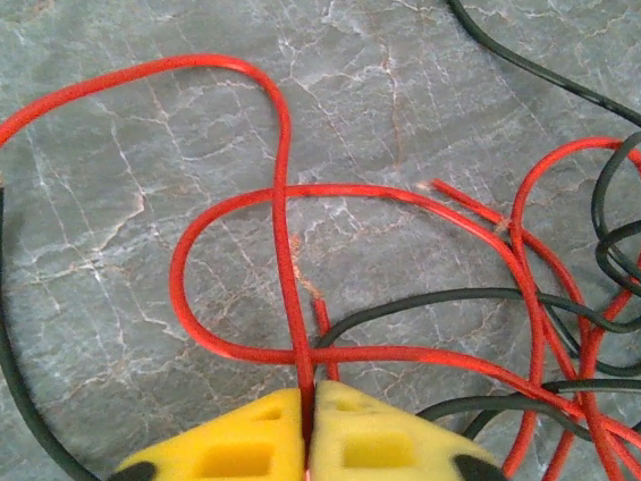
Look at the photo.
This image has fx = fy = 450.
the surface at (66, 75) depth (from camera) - 12.2 centimetres.
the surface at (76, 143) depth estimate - 12.0 centimetres.
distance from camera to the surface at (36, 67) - 12.0 centimetres.
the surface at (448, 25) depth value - 15.3 centimetres.
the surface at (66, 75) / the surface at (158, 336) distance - 7.7 centimetres.
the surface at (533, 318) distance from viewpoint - 12.8 centimetres.
